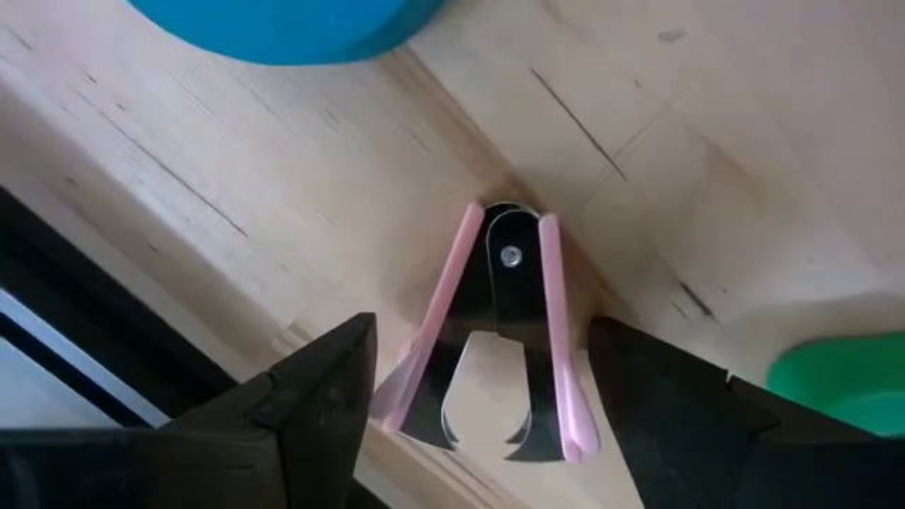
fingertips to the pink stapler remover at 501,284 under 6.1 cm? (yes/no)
Yes.
